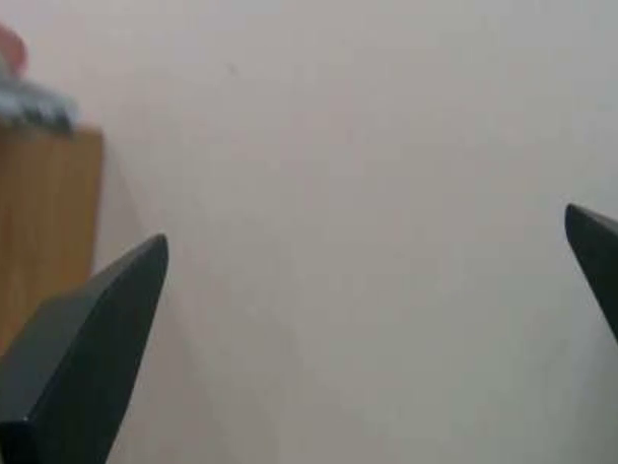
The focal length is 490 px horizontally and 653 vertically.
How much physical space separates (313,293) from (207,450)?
0.24 meters

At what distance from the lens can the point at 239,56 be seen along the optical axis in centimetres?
72.0

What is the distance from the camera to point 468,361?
737 millimetres

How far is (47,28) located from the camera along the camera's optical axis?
0.73 meters

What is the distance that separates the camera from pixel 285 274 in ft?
2.43

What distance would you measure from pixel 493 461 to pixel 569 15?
1.664ft

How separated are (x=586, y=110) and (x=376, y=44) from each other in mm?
315

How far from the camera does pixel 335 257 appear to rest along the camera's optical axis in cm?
73.5

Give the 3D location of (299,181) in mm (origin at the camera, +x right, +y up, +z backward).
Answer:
(-13, 57, -729)

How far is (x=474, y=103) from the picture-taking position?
2.314ft

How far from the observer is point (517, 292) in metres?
0.72

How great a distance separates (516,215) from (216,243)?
44.3 centimetres

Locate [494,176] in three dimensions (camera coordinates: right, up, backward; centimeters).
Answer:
(27.2, 6.1, -71.2)

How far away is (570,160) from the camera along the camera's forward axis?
2.310ft

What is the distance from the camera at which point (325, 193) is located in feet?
2.39

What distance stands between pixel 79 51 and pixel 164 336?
34.2 centimetres

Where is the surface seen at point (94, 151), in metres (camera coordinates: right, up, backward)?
(-0.305, 0.086, -0.710)

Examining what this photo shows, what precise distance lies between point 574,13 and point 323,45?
1.208 ft
